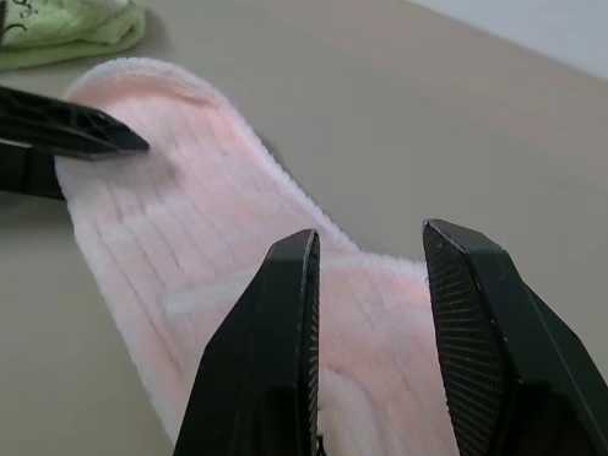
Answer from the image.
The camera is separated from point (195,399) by 6.1 cm.
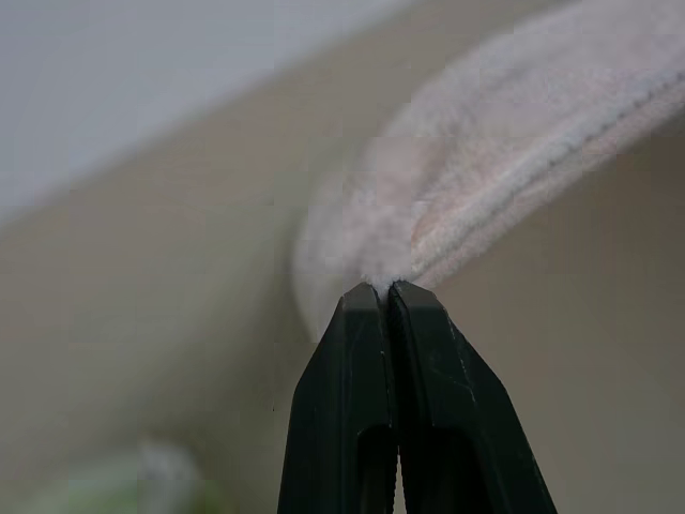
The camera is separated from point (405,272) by 9.6 cm.
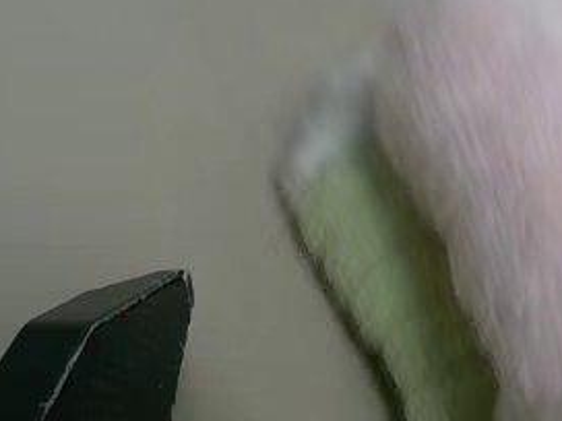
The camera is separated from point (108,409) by 8.0 cm.
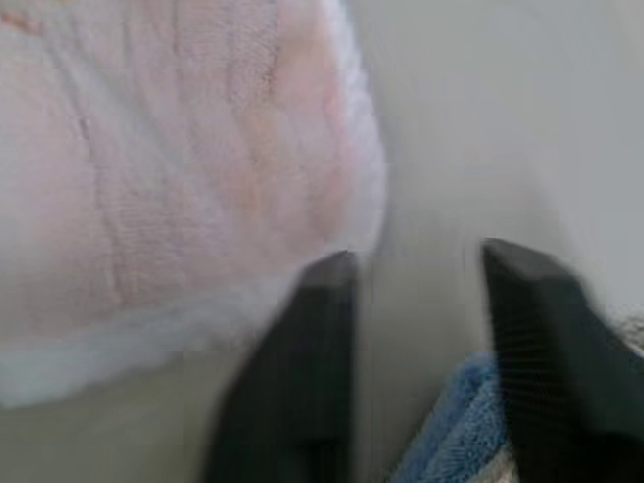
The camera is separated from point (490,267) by 9.2 cm.
